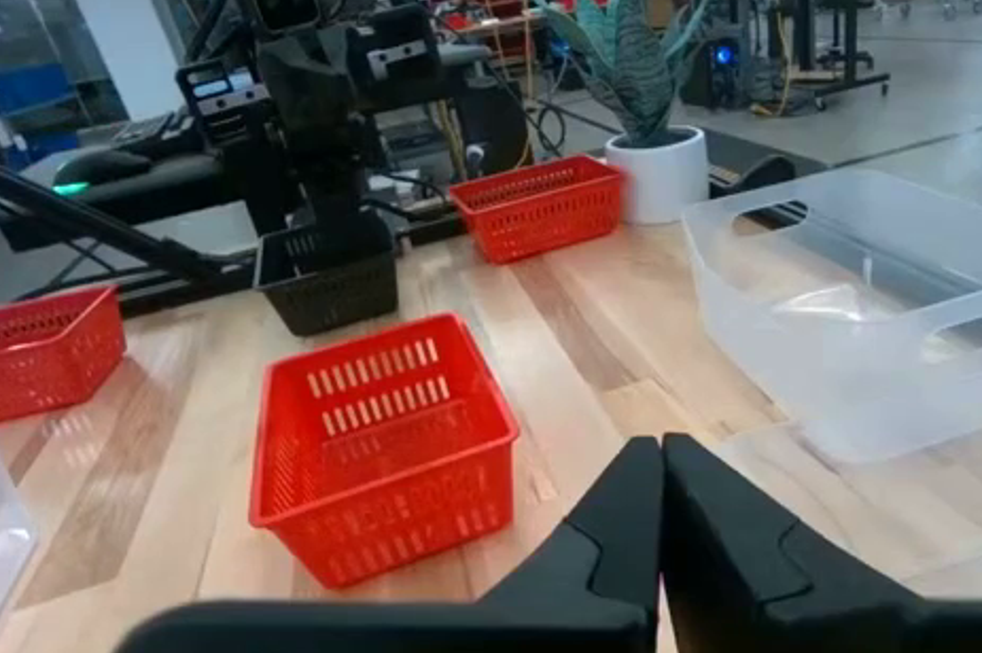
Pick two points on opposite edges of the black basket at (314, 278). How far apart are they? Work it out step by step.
Real span ≈ 11.0 cm
Edge pixels: (255, 284), (394, 273)
Span in the image = √((394 - 255)² + (284 - 273)²) = 139 px
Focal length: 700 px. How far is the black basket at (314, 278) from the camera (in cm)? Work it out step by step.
Depth = focal length · real span / span in the image = 700 · 11.0 / 139 = 55.4 cm
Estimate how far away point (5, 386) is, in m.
0.494
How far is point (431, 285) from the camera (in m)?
0.630
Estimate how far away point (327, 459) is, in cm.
39.1
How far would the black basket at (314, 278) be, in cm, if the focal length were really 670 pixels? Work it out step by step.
Depth = focal length · real span / span in the image = 670 · 11.0 / 139 = 53.0 cm
